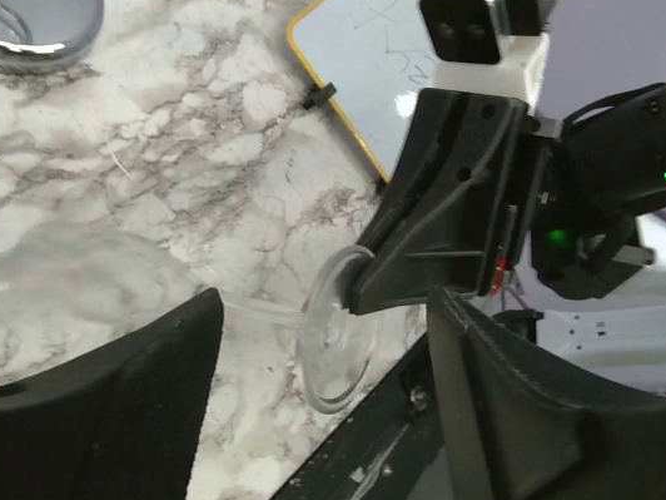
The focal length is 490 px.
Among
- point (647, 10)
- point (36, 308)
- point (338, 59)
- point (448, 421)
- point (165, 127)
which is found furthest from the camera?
point (647, 10)

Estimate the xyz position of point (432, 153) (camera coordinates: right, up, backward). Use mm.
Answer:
(49, 48, -240)

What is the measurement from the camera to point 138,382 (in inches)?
3.48

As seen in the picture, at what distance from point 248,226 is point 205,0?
233 millimetres

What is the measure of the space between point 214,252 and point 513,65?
0.951ft

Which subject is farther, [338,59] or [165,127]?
[338,59]

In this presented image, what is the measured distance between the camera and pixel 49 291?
1.085 feet

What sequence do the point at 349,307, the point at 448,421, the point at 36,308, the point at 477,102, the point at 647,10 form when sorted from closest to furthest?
1. the point at 448,421
2. the point at 349,307
3. the point at 477,102
4. the point at 36,308
5. the point at 647,10

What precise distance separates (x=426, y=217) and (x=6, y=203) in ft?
0.900

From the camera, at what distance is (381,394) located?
55.4cm

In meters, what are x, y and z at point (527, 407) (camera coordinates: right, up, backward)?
(0.028, -0.022, -0.069)

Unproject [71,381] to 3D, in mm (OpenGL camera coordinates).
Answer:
(-42, -21, -80)

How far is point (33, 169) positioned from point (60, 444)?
1.087 ft

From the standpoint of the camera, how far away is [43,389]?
0.076 metres

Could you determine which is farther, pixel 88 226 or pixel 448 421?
pixel 88 226

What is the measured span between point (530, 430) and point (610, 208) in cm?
26.0

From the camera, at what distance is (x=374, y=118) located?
58.7cm

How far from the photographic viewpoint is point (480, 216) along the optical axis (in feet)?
0.785

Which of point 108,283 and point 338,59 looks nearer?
point 108,283

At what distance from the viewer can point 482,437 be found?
9.2cm

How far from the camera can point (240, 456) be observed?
1.344 feet

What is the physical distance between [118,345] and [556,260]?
0.301 m

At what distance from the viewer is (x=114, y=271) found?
0.365m
